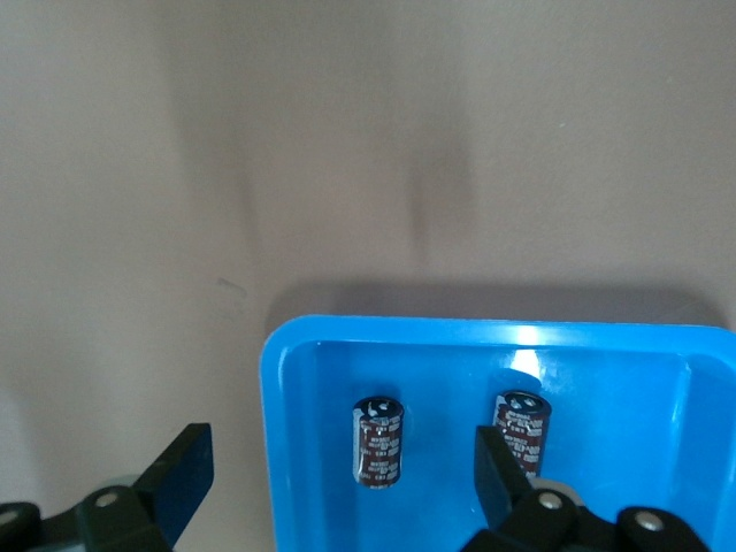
[request] What's the distance to point (378, 217) from the camera position?
[reply] 10.0in
[request] Would you say point (171, 283) sits under 8in away from the camera? True or false?
[reply] False
[request] What is the distance between the camera and point (309, 307)?
[reply] 10.8in
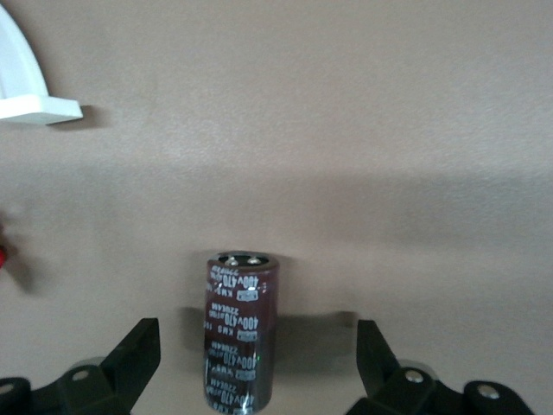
[request] What's the distance to point (288, 188) from the camera position?
[reply] 5.9in
[request] Would you say point (20, 181) sits under 10in away from the camera? True or false?
[reply] True
[request] What is the distance between the camera and point (139, 273)?
[reply] 6.4in
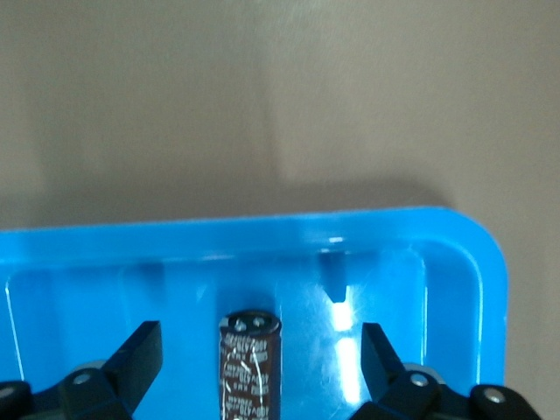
[request] What's the distance to point (413, 255) from the camera position?
[reply] 6.8in
[request] Would you say point (375, 59) sits under 3in away from the camera? True or false?
[reply] False
[request] What is the distance between the camera and point (294, 356)?
[reply] 7.1in
